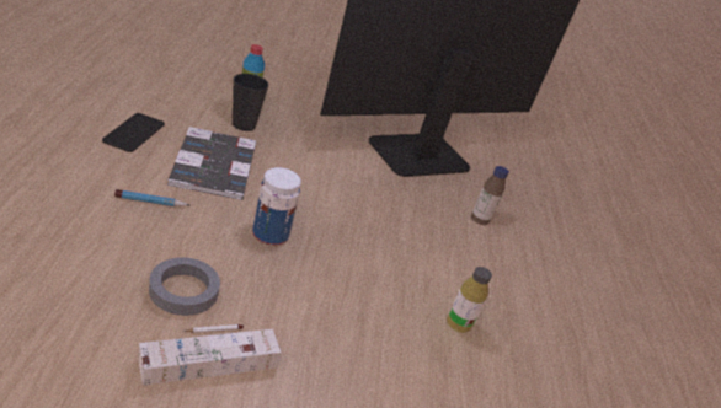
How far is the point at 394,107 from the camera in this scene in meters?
1.491

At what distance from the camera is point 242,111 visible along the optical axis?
1.479m

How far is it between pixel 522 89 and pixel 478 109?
0.126 meters

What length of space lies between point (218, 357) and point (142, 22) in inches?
48.98

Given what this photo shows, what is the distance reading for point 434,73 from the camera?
148.4 centimetres

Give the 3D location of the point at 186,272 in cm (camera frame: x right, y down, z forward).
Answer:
(-28.9, 11.3, 108.7)

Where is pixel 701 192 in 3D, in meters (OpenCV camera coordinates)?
(0.940, -0.031, 1.862)

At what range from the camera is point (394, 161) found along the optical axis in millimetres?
1554

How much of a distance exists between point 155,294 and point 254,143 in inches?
20.99

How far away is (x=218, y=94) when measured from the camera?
1628 mm

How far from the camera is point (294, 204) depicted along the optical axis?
1.170 m

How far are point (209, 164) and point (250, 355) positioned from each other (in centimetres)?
53.0

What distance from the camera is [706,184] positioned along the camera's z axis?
6.266ft

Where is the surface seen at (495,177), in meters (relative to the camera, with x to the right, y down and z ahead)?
(0.279, -0.055, 1.391)

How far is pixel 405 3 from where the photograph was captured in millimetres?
1336

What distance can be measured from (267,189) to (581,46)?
1.961 metres

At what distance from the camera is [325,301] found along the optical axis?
1125mm

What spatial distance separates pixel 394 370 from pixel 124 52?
3.686ft
